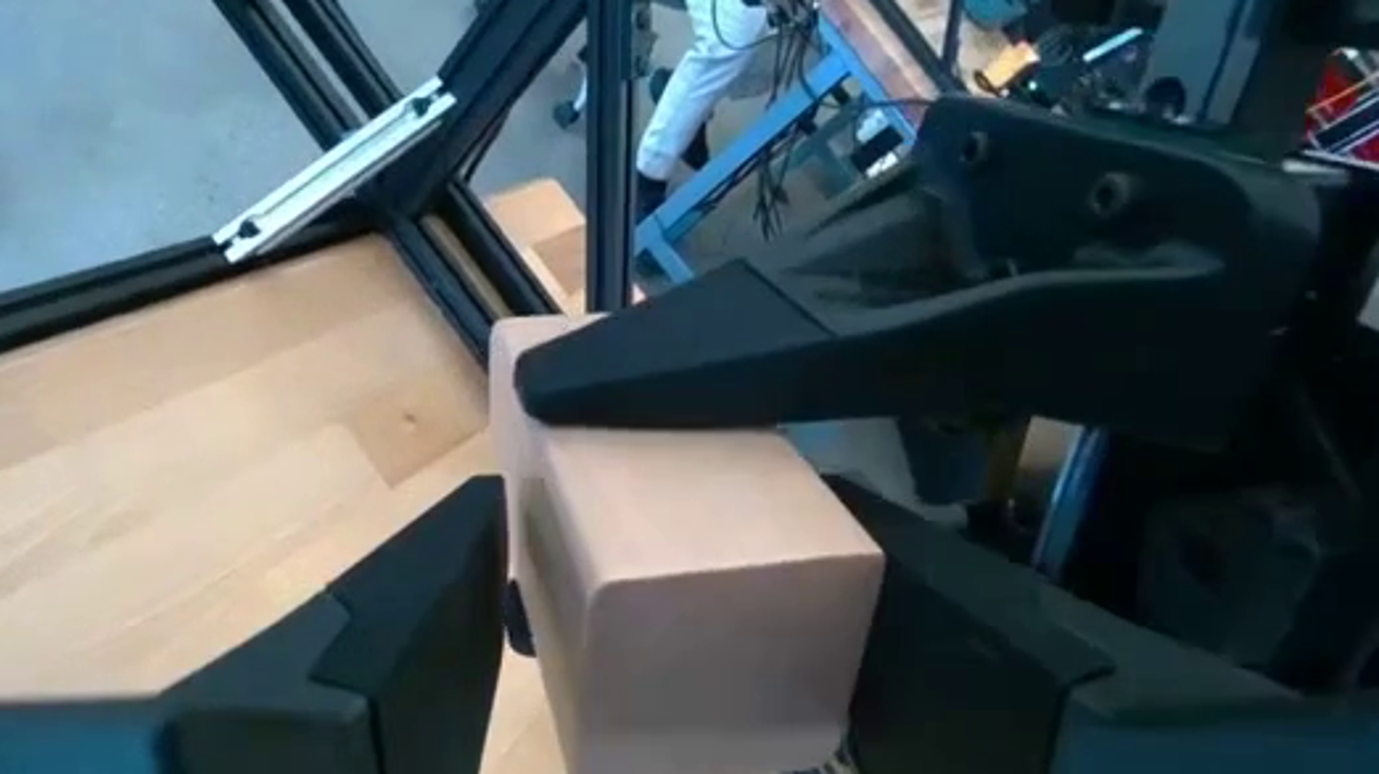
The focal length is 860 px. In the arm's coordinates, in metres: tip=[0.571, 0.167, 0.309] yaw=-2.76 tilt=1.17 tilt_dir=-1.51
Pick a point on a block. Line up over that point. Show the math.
Block: pixel (696, 556)
Spot straight below the gripper: (664, 520)
Error right in the image ≈ -0.012 m (measured parallel to the ground, though from here the point appears right of the landing spot)
Error up in the image ≈ -0.017 m
Image right, in the arm's axes = (cos(yaw), sin(yaw)) = (cos(-2.76), sin(-2.76)) = (-0.928, -0.372)
Image up, in the arm's axes = (-sin(yaw), cos(yaw)) = (0.372, -0.928)
Move = error right * image right + error up * image up = -0.012 * (-0.928, -0.372) + (-0.017) * (0.372, -0.928) = (0.005, 0.020) m
New position = tip + move = (0.571, 0.167) + (0.005, 0.020) = (0.576, 0.187) m
Distance to move = sqrt(0.005^2 + 0.020^2) = 0.021 m
Already lined up (within 0.02 m)? 0.021 >= 0.02, so no
